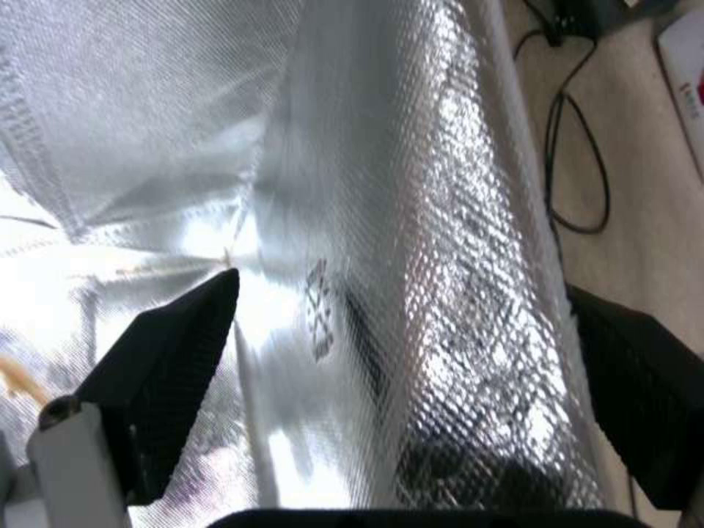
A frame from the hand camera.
distance from camera to point (x=240, y=378): 11.5 inches
distance from camera to point (x=609, y=202): 23.3 inches
distance from camera to point (x=573, y=129): 23.5 inches
distance from camera to point (x=625, y=233): 23.4 inches
